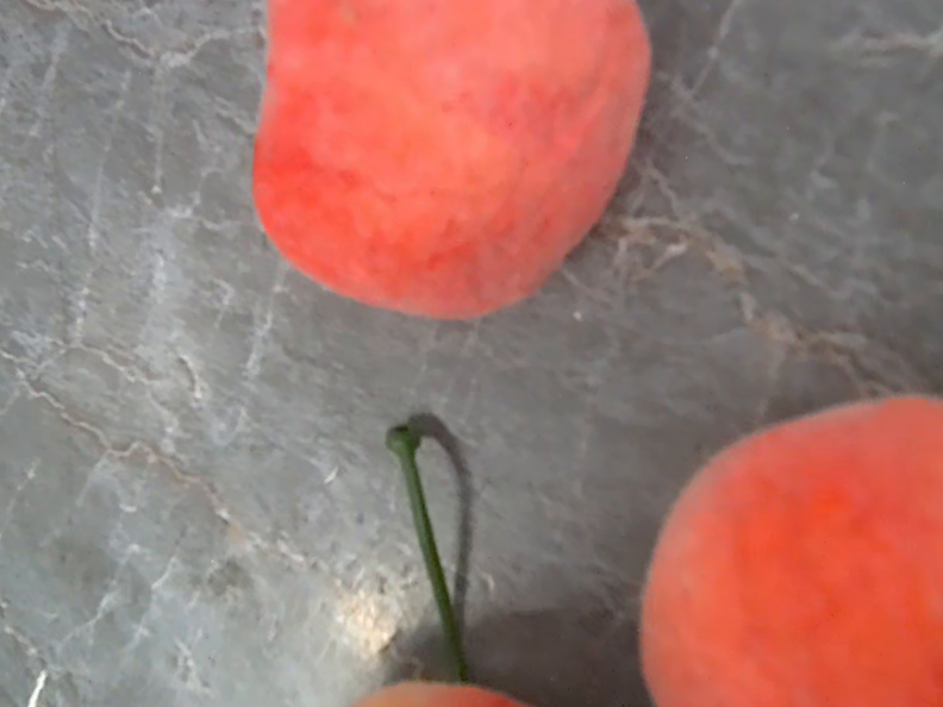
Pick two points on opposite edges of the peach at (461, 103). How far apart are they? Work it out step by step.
Actual size ≈ 3.6 cm
Opposite edges: (267, 52), (629, 148)
Apparent size = √((629 − 267)² + (148 − 52)²) = 375 px
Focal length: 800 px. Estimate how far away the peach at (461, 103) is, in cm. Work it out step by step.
Distance from the camera = focal length × actual size ÷ apparent size = 800 × 3.6 ÷ 375 = 7.7 cm
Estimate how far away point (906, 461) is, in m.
0.06
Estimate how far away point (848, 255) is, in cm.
9.0
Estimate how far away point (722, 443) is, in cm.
9.5
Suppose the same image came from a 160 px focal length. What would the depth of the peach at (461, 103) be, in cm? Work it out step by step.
Distance from the camera = focal length × actual size ÷ apparent size = 160 × 3.6 ÷ 375 = 1.5 cm
